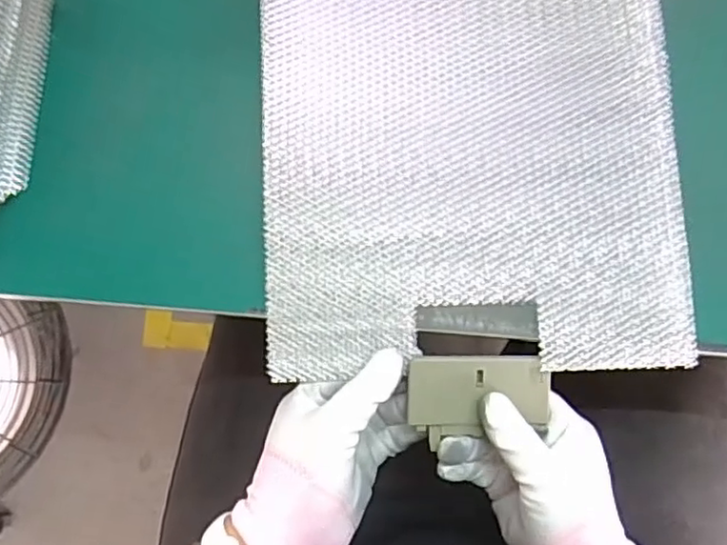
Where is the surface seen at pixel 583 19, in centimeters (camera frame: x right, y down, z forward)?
(13.7, -15.8, 39.7)

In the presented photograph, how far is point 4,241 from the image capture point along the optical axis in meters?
0.394

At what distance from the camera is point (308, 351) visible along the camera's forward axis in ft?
1.249

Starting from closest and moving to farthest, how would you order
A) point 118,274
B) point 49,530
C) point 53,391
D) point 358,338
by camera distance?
point 358,338, point 118,274, point 53,391, point 49,530

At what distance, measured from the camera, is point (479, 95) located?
397 mm

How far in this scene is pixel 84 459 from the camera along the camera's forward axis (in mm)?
1107

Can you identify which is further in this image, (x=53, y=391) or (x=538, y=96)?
(x=53, y=391)

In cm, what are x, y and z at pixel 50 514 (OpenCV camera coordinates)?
(-53.2, 41.2, 108.9)

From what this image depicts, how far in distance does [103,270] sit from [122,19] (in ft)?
0.560

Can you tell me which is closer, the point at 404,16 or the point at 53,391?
the point at 404,16

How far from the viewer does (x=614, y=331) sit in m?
0.378

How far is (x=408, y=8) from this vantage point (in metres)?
0.406

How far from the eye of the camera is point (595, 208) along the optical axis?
1.262 ft

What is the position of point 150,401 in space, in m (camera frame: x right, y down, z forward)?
(-0.375, 0.227, 1.126)

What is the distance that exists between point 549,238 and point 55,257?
0.309 m

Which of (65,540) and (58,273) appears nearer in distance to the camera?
(58,273)

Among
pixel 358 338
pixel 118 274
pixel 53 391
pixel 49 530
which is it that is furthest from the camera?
pixel 49 530

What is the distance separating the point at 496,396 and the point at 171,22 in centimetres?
33.5

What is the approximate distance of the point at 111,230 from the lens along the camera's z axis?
1.383 ft

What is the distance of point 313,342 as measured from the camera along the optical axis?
0.381 meters

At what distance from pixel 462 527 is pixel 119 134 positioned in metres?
0.395

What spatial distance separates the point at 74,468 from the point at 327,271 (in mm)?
926

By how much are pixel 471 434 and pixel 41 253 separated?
11.43 inches
